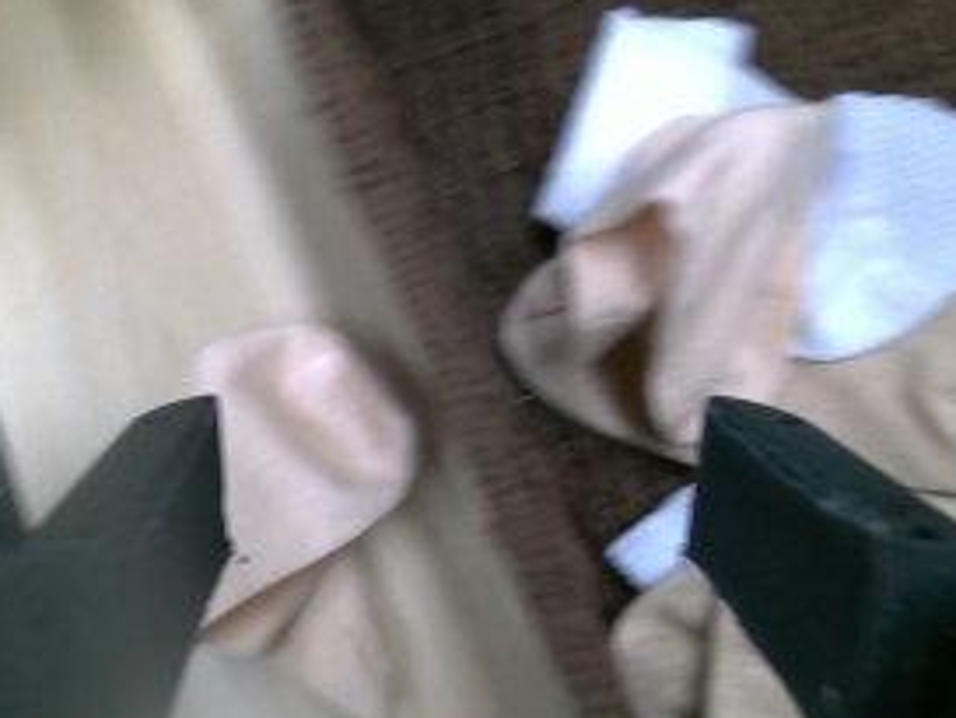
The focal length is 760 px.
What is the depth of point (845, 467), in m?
0.080
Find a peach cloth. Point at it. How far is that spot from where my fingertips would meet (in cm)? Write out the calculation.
Where the fingertips would meet: at (451, 442), depth ≈ 11.2 cm
Peach cloth: at (316, 425), depth ≈ 26.7 cm
Ahead = object depth − fingertip depth = 26.7 − 11.2 = 15.5 cm
Right of the fingertips ≈ -3.5 cm
Down from the fingertips ≈ 0.3 cm
Straight-line distance = √(ahead² + right² + down²) = √(15.5² + (-3.5)² + 0.3²) = 15.9 cm
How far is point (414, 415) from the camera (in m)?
0.263
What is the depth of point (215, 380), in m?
0.273
